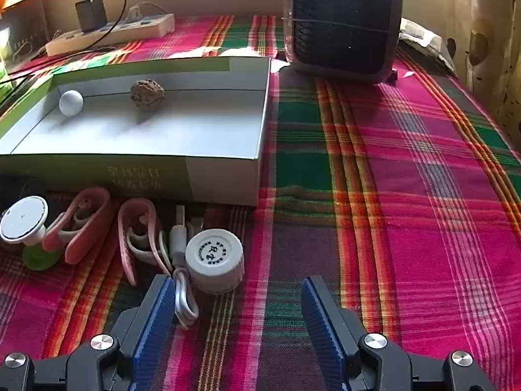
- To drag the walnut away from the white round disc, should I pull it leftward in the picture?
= no
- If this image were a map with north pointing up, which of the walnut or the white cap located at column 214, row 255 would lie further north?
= the walnut
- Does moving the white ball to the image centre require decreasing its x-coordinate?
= no
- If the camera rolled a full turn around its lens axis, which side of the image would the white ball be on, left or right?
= left
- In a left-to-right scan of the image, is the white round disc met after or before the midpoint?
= before
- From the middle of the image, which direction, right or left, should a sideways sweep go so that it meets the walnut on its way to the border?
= left
